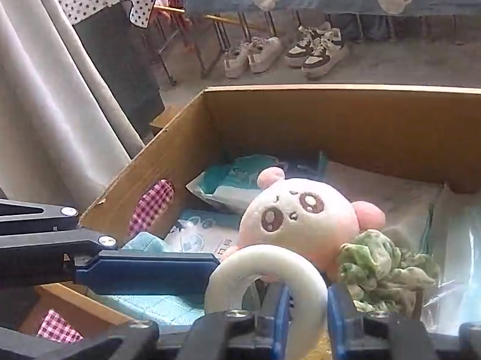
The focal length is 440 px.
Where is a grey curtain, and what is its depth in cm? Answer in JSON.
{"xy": [21, 36], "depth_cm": 104.2}
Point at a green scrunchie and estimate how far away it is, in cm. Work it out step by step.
Location: (380, 265)
Edge pixels: (338, 255), (420, 297)
Span in the image = √((420 - 338)² + (297 - 255)²) = 92 px
Real span ≈ 7.4 cm
Depth = focal length · real span / span in the image = 440 · 7.4 / 92 = 35.4 cm
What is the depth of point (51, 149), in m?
1.16
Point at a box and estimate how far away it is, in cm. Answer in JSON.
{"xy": [376, 92], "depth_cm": 41.5}
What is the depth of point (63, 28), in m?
1.16
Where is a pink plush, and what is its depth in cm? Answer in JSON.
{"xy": [298, 212], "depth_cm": 34.7}
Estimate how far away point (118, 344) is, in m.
0.09
